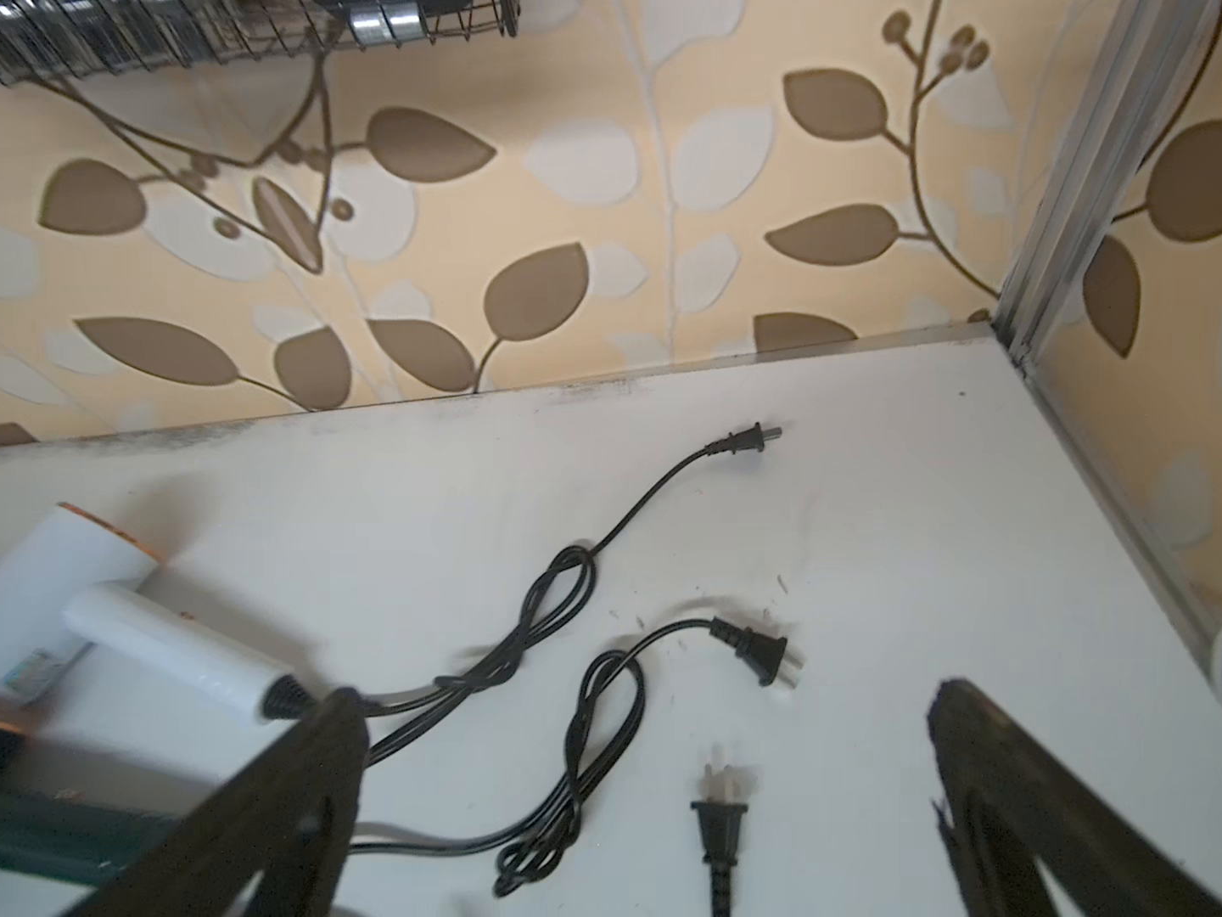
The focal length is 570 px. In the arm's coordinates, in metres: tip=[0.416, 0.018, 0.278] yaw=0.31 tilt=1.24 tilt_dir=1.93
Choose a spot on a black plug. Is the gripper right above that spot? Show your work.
Black plug: at (716, 816)
Spot straight below the gripper: (712, 908)
Offset right in the image ≈ 0.006 m
Offset up in the image ≈ 0.035 m
Image right, in the arm's axes = (cos(yaw), sin(yaw)) = (cos(0.31), sin(0.31)) = (0.952, 0.305)
Image up, in the arm's axes = (-sin(yaw), cos(yaw)) = (-0.305, 0.952)
Move = offset right × image right + offset up × image up = 0.006 × (0.952, 0.305) + 0.035 × (-0.305, 0.952) = (-0.005, 0.035) m
Goal = tip + move = (0.416, 0.018) + (-0.005, 0.035) = (0.411, 0.053) m
Length of the move = √((-0.005)² + 0.035²) = 0.035 m
Lined up (within 0.02 m)? 0.035 ≥ 0.02, so no
